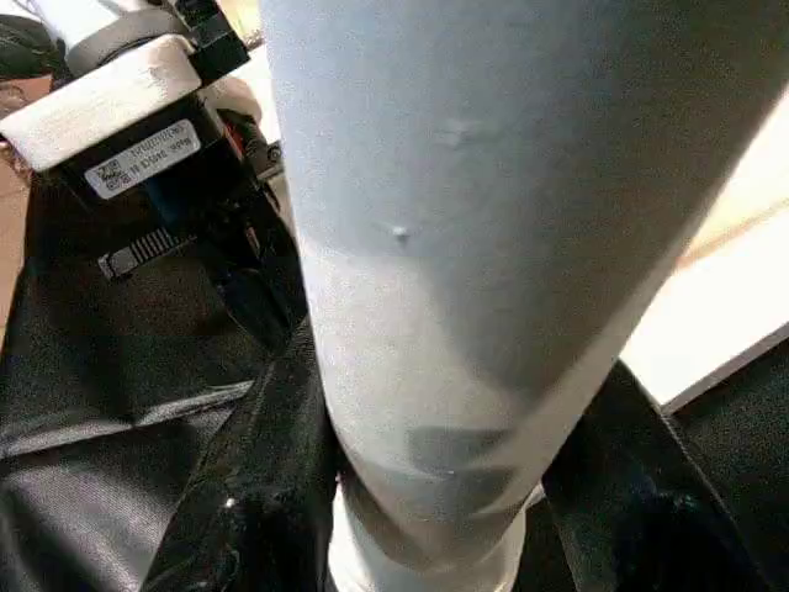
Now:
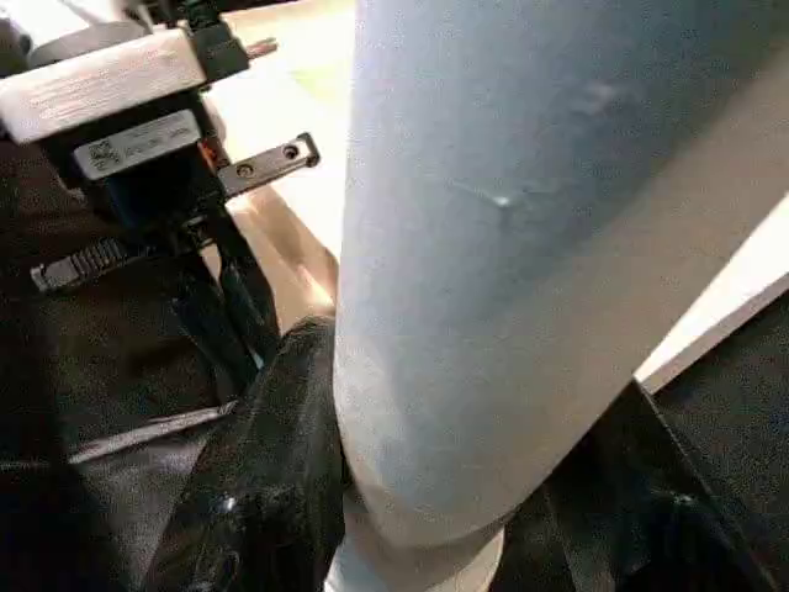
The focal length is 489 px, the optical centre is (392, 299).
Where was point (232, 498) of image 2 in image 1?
on the gripper
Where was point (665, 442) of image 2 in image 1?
on the gripper
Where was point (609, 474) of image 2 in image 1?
on the gripper
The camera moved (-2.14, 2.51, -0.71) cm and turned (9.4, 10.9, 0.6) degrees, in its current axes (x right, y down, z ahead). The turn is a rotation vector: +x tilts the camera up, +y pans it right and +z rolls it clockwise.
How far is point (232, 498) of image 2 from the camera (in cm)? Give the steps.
Same point in image 1: it moves with the camera, so can't triangulate
Depth ≈ 6.0 cm
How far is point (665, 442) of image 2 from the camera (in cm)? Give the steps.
Same point in image 1: it moves with the camera, so can't triangulate
Depth ≈ 6.7 cm
